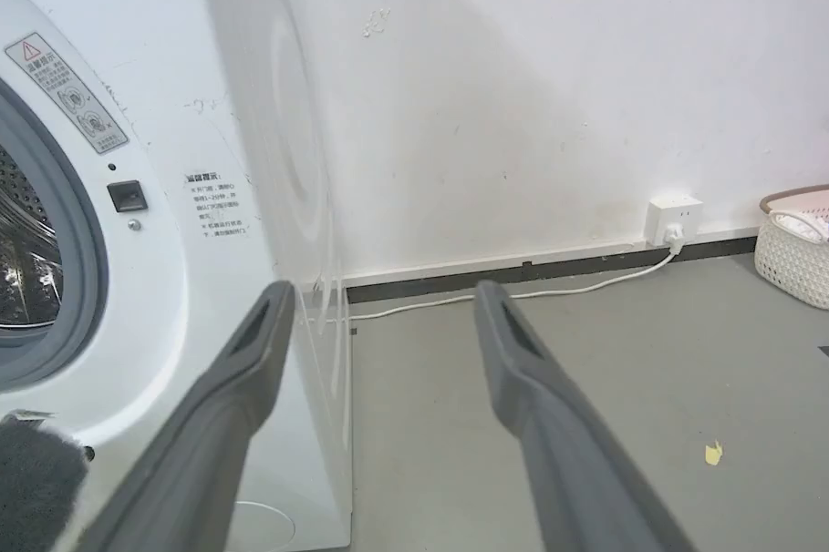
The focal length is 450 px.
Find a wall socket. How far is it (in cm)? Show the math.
Location: (673, 208)
Edge pixels: (646, 220), (699, 220)
Span in the image = 699 − 646 = 53 px
Actual span ≈ 11.5 cm
Distance from the camera = focal length × actual span ÷ span in the image = 450 × 11.5 ÷ 53 = 97.6 cm
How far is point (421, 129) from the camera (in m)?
0.889
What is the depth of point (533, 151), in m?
0.916
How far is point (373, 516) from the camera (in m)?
0.634
